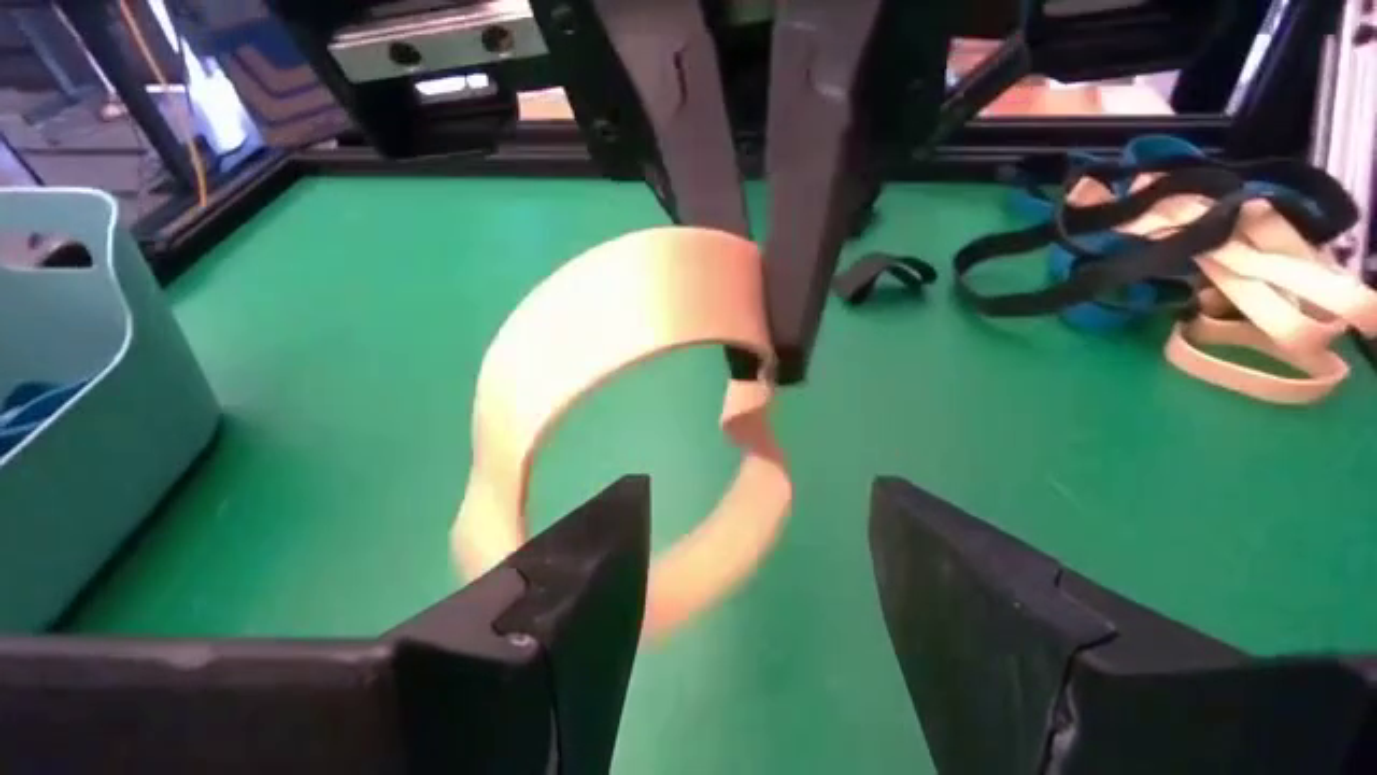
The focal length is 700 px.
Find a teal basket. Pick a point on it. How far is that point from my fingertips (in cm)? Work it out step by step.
Where the fingertips would meet: at (759, 516), depth ≈ 11.0 cm
Teal basket: at (93, 341), depth ≈ 36.5 cm
Ahead = object depth − fingertip depth = 36.5 − 11.0 = 25.5 cm
Right of the fingertips ≈ -32.8 cm
Down from the fingertips ≈ -4.7 cm
Distance = √(ahead² + right² + down²) = √(25.5² + (-32.8)² + (-4.7)²) = 41.8 cm
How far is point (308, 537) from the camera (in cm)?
30.9
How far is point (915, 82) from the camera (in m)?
0.12
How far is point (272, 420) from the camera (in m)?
0.37
